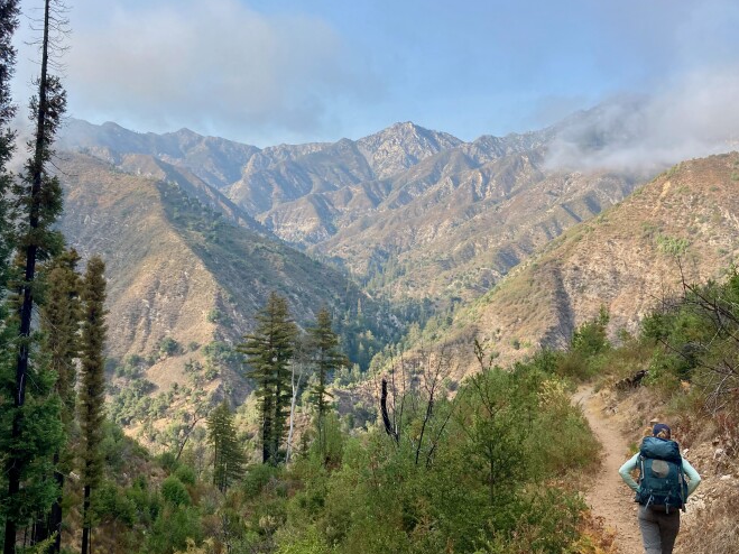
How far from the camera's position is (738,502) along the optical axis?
631 centimetres

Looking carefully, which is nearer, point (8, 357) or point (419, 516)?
point (419, 516)

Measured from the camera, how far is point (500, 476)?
6.14 m

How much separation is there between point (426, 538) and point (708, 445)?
19.5 feet

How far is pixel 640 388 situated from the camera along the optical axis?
15.2m

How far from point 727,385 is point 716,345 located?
1.92 m

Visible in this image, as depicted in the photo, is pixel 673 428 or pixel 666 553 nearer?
pixel 666 553

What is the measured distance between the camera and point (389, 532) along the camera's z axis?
574 centimetres

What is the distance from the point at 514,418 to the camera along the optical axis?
21.0 ft

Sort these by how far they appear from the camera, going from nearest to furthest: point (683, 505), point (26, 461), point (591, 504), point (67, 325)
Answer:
point (683, 505) → point (591, 504) → point (26, 461) → point (67, 325)

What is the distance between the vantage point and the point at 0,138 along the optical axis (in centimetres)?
1059

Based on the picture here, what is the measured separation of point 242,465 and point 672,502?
43344 millimetres

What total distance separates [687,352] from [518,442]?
7.54 meters

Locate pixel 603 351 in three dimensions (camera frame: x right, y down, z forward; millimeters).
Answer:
(11258, 3550, 24214)

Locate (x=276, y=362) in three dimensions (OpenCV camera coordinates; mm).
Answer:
(-6669, 5976, 33668)

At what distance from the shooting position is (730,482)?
7091mm

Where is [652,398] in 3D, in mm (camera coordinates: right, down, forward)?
(7366, 3160, 13265)

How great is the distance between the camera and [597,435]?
1329cm

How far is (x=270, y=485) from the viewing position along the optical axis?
2221 cm

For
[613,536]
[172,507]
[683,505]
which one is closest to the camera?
[683,505]

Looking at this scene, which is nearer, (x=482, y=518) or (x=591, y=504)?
(x=482, y=518)

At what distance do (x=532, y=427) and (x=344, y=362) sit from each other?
25767mm

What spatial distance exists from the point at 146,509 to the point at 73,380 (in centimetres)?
766
